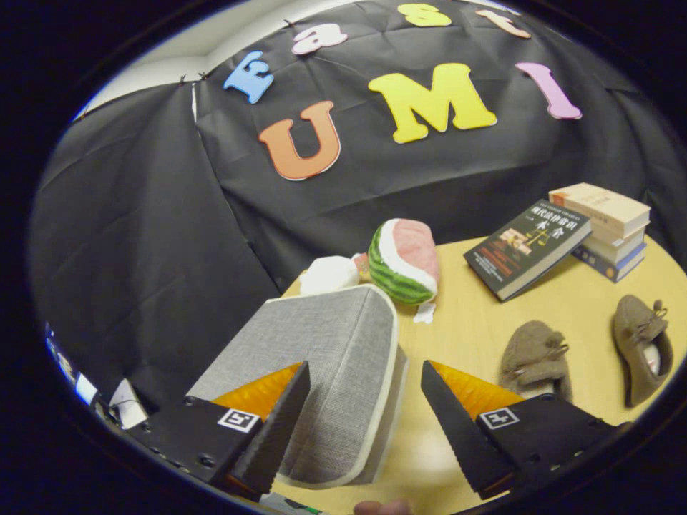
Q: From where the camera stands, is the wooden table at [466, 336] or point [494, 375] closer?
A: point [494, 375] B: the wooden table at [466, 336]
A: A
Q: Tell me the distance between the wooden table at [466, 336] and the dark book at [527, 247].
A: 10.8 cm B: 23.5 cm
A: B
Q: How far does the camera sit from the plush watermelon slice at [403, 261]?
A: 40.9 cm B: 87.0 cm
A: A
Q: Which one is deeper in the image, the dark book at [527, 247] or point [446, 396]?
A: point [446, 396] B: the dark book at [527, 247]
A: B
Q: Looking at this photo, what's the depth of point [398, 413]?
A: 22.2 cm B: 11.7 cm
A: A
